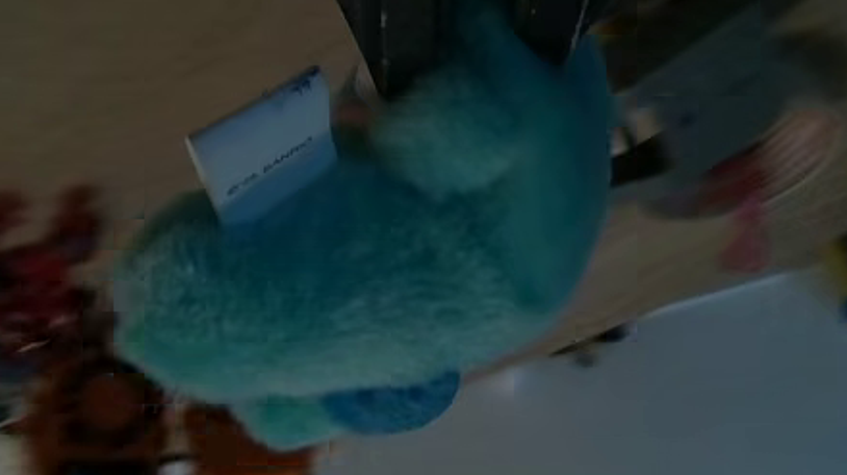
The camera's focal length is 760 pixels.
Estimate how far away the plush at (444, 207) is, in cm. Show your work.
Real span: about 6.8 cm
Opposite edges: (187, 395), (607, 89)
Apparent span = sqrt((607 - 187)^2 + (395 - 89)^2) = 520 px
Distance = focal length * real span / apparent span = 760 * 6.8 / 520 = 9.9 cm
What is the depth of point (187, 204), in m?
0.099
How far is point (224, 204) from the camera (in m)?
0.089
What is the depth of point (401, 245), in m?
0.089
